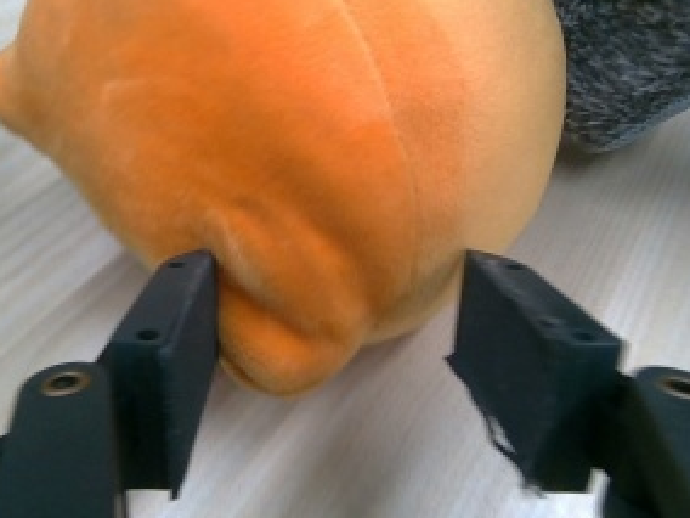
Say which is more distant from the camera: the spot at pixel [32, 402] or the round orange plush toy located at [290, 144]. the round orange plush toy located at [290, 144]
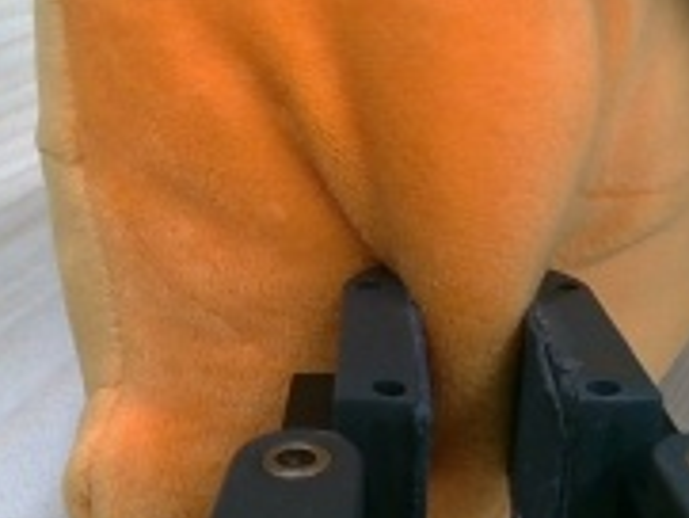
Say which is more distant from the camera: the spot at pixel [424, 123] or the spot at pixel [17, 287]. the spot at pixel [17, 287]
